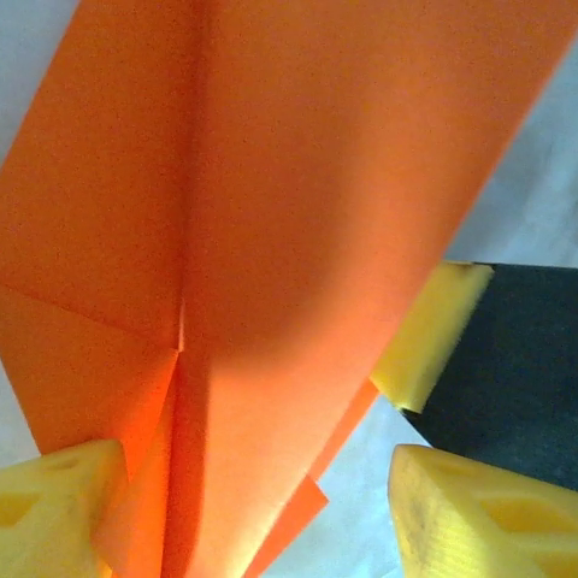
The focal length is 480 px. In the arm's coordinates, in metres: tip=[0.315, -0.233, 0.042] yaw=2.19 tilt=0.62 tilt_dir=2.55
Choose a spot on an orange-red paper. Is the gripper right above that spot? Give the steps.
Orange-red paper: pixel (186, 247)
Spot straight below the gripper: (193, 407)
Error right in the image ≈ -0.005 m
Error up in the image ≈ 0.041 m
Image right, in the arm's axes = (cos(yaw), sin(yaw)) = (cos(2.19), sin(2.19)) = (-0.580, 0.814)
Image up, in the arm's axes = (-sin(yaw), cos(yaw)) = (-0.814, -0.580)
Move = error right · image right + error up · image up = -0.005 · (-0.580, 0.814) + 0.041 · (-0.814, -0.580) = (-0.030, -0.028) m
New position = tip + move = (0.315, -0.233) + (-0.030, -0.028) = (0.285, -0.261) m
Length of the move = √((-0.030)² + (-0.028)²) = 0.041 m
Lined up (within 0.02 m)? 0.041 ≥ 0.02, so no
